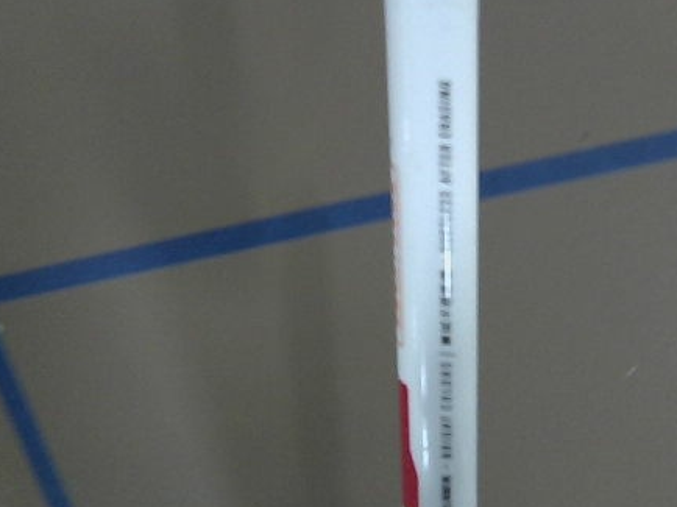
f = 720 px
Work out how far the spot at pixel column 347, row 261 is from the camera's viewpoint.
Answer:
26.2 cm
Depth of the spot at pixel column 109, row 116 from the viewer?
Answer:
25.6 cm
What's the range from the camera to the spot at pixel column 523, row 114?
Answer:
23.8 cm
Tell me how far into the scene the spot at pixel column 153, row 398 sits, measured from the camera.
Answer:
28.7 cm
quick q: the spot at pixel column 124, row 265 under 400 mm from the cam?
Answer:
yes
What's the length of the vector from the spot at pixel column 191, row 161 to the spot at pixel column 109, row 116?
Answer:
3.2 cm
